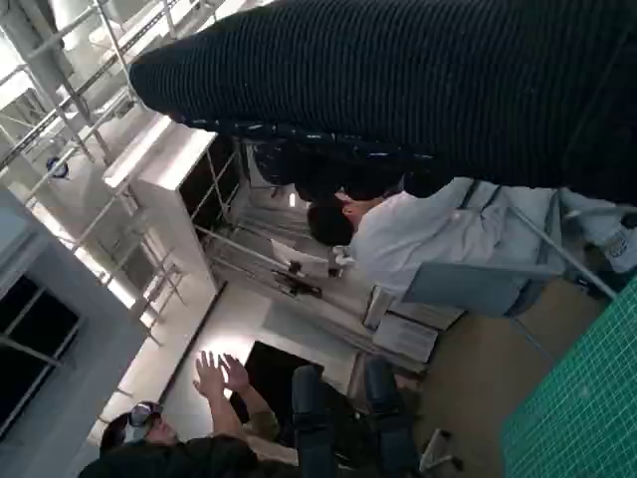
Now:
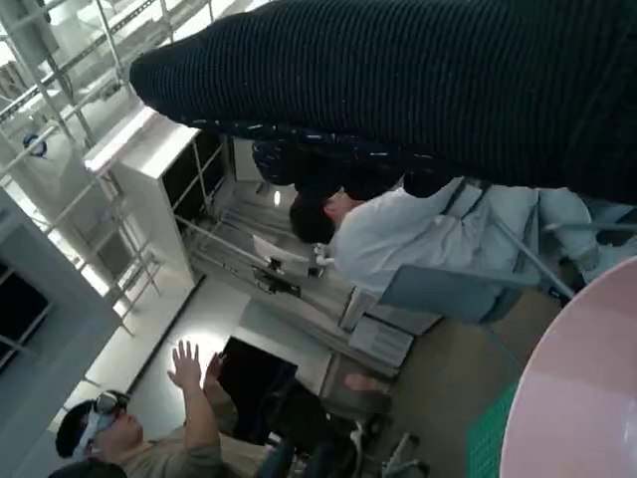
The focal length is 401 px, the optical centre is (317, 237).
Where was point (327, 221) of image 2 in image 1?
[347, 223]
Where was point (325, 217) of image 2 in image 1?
[345, 219]
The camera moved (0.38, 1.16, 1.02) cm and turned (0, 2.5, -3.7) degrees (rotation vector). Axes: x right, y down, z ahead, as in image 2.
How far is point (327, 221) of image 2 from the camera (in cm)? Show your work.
In image 1: (347, 223)
Lens distortion: small
With the camera's turn undone = (347, 223) rotated by (0, -2.5, 3.7) degrees = (330, 224)
Parallax in x = 330 - 327 = 3 px, too small to triangulate
Estimated depth ≈ 144.3 cm
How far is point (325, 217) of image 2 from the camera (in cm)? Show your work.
In image 1: (345, 219)
Lens distortion: small
With the camera's turn undone = (345, 219) rotated by (0, -2.5, 3.7) degrees = (329, 220)
Parallax in x = 329 - 325 = 4 px, too small to triangulate
Estimated depth ≈ 143.9 cm
